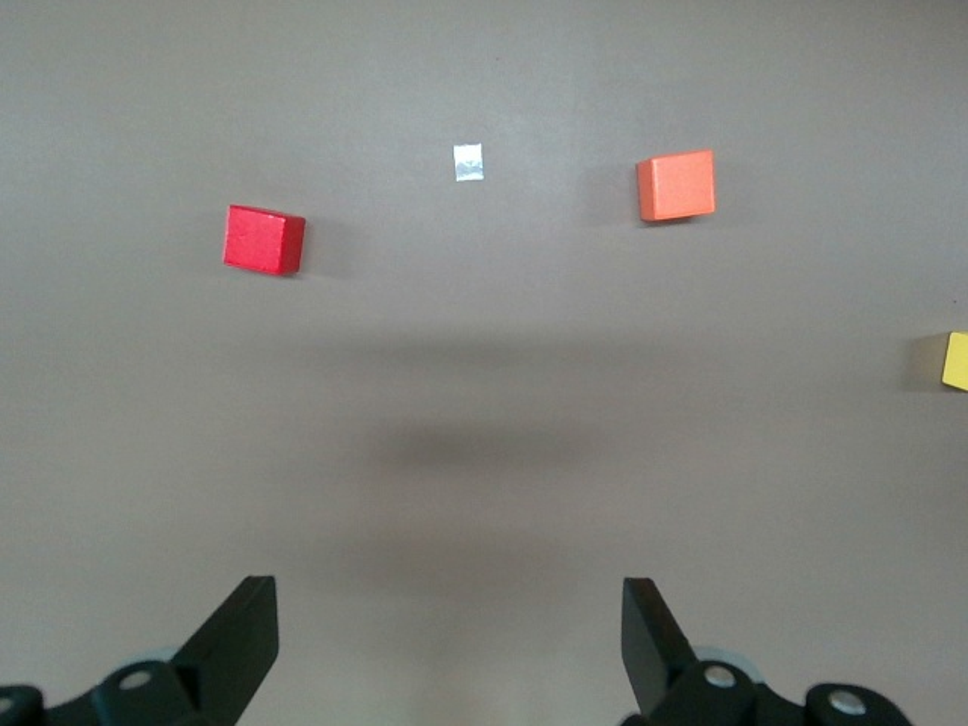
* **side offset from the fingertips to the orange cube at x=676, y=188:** right: 6.4 inches
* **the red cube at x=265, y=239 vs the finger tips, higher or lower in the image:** higher
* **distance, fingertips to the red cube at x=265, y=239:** 16.0 inches
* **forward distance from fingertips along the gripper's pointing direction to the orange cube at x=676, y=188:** 12.9 inches
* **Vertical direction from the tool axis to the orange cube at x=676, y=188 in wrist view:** up
